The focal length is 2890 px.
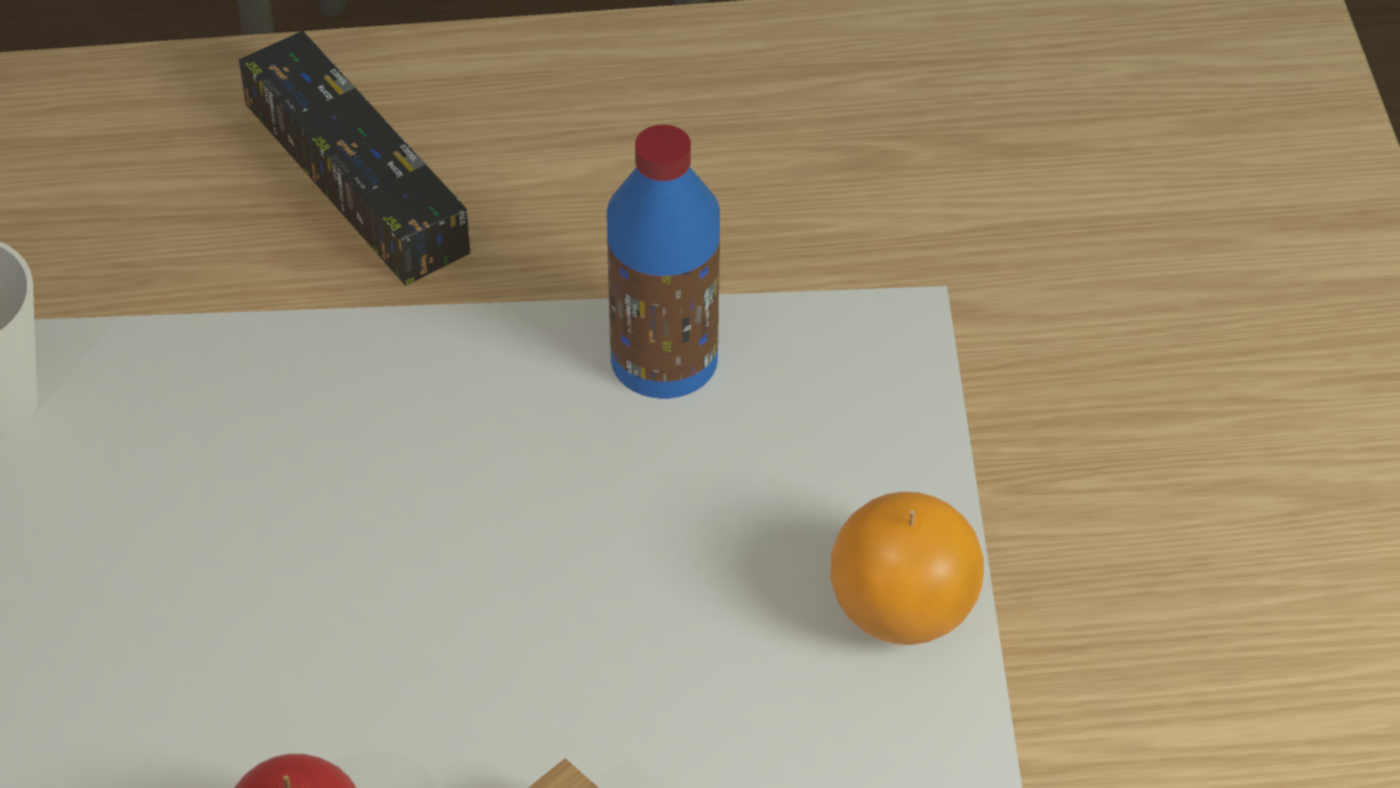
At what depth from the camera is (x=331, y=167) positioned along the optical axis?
1.723 m

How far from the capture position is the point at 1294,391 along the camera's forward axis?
65.34 inches

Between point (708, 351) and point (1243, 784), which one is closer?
point (1243, 784)

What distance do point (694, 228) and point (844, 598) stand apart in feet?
0.713

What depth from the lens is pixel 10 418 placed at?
1.616 meters

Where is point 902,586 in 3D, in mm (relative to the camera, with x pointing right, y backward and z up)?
(104, -1488, -99)

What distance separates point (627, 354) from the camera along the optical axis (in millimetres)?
1635

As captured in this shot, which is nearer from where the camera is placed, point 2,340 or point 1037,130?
point 2,340

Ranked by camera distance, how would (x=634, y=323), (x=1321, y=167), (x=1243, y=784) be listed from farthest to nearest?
1. (x=1321, y=167)
2. (x=634, y=323)
3. (x=1243, y=784)

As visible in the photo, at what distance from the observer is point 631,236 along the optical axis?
1563 millimetres

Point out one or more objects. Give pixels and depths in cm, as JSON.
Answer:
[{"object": "bottle", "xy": [663, 270], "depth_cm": 157.1}]

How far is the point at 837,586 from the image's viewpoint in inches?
59.62

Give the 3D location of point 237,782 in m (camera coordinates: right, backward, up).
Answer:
(-0.237, -1.483, -0.199)

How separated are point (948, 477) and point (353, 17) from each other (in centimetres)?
155.5

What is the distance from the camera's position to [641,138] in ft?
5.067

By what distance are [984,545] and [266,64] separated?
1.782ft

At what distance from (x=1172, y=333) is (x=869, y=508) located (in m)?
0.272

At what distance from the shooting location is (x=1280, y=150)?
1.788m
